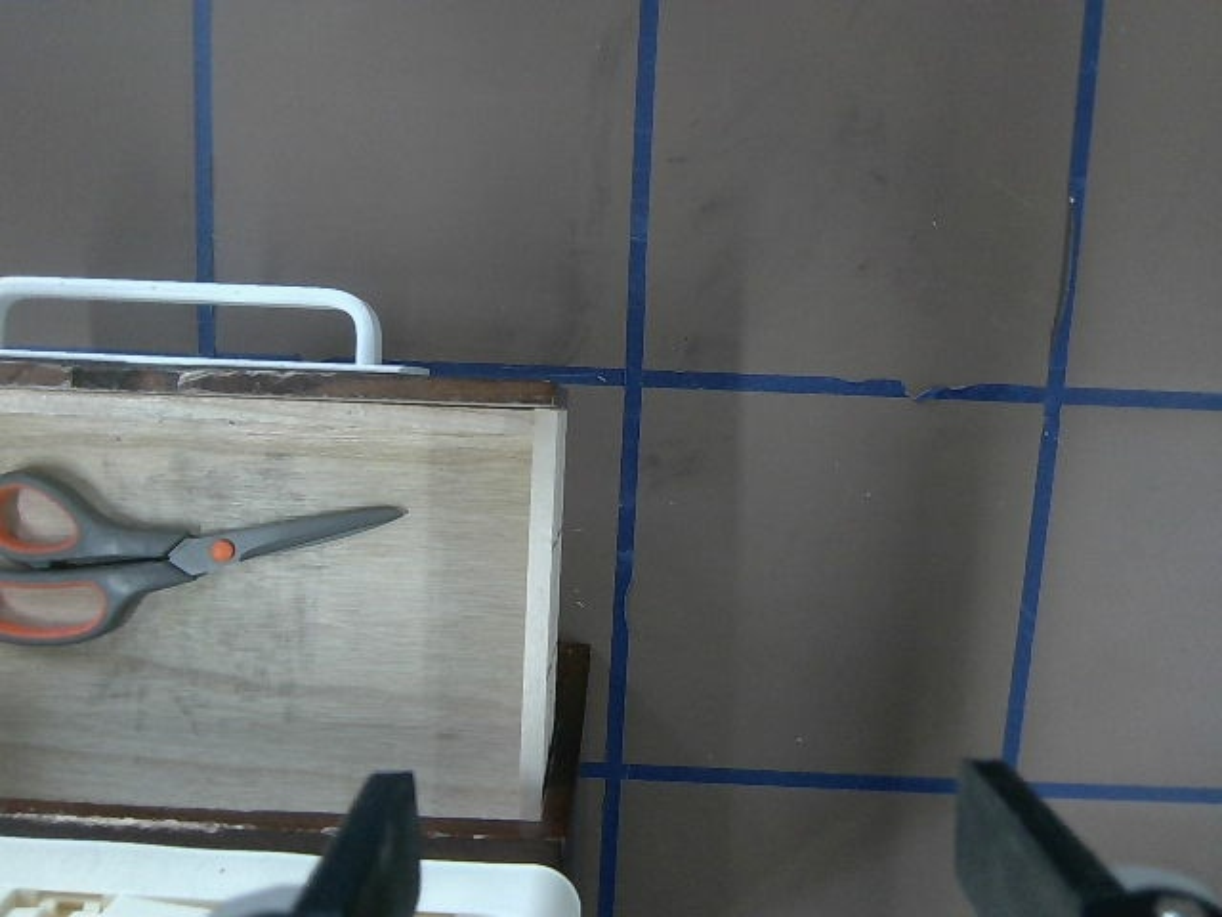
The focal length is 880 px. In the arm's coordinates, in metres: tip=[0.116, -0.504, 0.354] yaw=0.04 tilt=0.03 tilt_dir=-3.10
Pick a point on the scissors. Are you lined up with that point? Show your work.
Scissors: at (96, 564)
Going straight down, the gripper lands at: (655, 502)
Offset right in the picture: about -0.245 m
Offset up in the picture: about -0.004 m
Picture right, in the arm's axes = (cos(yaw), sin(yaw)) = (cos(0.04), sin(0.04)) = (0.999, 0.040)
Picture up, in the arm's axes = (-sin(yaw), cos(yaw)) = (-0.040, 0.999)
Move = offset right * picture right + offset up * picture up = -0.245 * (0.999, 0.040) + (-0.004) * (-0.040, 0.999) = (-0.245, -0.014) m
New position = tip + move = (0.116, -0.504) + (-0.245, -0.014) = (-0.129, -0.518) m
Distance to move = sqrt((-0.245)^2 + (-0.014)^2) = 0.245 m
Lined up (within 0.02 m)? 0.245 >= 0.02, so no
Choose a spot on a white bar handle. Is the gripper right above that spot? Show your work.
White bar handle: at (14, 287)
Going straight down, the gripper lands at: (655, 502)
Offset right in the picture: about -0.260 m
Offset up in the picture: about 0.113 m
Picture right, in the arm's axes = (cos(yaw), sin(yaw)) = (cos(0.04), sin(0.04)) = (0.999, 0.040)
Picture up, in the arm's axes = (-sin(yaw), cos(yaw)) = (-0.040, 0.999)
Move = offset right * picture right + offset up * picture up = -0.260 * (0.999, 0.040) + 0.113 * (-0.040, 0.999) = (-0.264, 0.102) m
New position = tip + move = (0.116, -0.504) + (-0.264, 0.102) = (-0.148, -0.402) m
Distance to move = sqrt((-0.264)^2 + 0.102^2) = 0.283 m
Lined up (within 0.02 m)? 0.283 >= 0.02, so no
